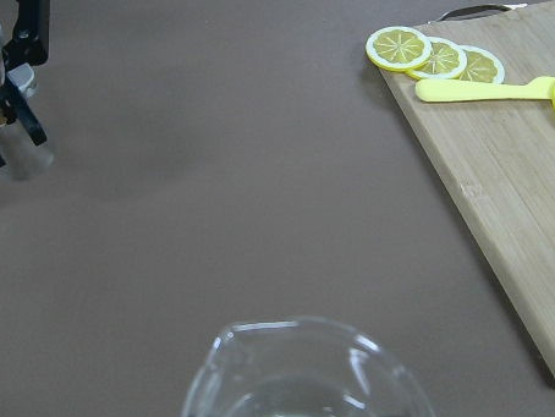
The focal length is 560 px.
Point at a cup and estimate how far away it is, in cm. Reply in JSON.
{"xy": [308, 372], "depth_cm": 35.8}
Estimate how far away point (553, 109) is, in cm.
47.6
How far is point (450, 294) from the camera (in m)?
0.393
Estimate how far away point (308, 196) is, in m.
0.445
